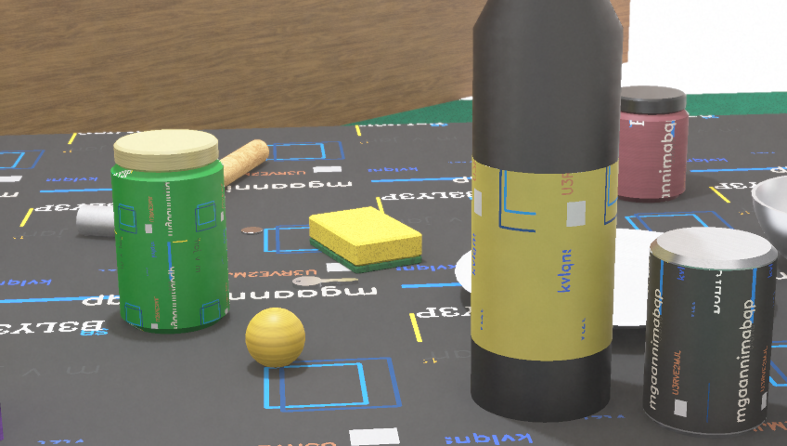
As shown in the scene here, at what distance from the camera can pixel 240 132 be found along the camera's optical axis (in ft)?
5.35

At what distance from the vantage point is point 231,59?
4752 mm

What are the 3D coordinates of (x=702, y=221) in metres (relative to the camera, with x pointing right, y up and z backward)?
(0.276, 0.001, -1.266)

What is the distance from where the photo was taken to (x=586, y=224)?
2.712 feet

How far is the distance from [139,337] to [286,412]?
0.567ft

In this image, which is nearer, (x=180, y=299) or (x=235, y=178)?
(x=180, y=299)

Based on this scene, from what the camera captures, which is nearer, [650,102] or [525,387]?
[525,387]

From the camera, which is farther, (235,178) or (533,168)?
(235,178)

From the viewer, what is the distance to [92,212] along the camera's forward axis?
4.028ft

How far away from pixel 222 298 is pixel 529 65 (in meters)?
0.33

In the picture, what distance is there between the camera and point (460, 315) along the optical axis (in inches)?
40.88

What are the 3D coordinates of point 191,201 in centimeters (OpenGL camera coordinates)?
(-14.0, 1.5, -98.0)

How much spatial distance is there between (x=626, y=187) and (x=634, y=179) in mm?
11

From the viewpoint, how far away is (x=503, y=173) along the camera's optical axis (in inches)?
32.40

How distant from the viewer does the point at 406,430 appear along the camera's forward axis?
84.8 cm

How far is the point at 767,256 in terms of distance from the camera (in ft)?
2.67

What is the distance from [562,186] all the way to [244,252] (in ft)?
1.44
